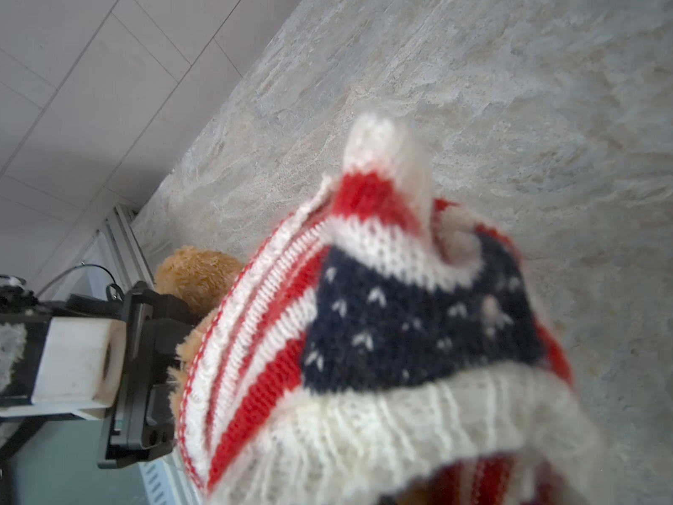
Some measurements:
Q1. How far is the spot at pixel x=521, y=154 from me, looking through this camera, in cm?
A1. Approximately 30.1 cm.

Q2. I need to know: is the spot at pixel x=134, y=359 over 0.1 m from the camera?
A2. Yes

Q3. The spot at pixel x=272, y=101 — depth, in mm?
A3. Around 463 mm.

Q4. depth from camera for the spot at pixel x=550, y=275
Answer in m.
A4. Around 0.261 m.

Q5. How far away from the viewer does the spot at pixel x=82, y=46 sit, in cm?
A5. The depth is 40.8 cm.

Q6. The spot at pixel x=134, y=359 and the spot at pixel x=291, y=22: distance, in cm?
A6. My estimate is 55.2 cm.

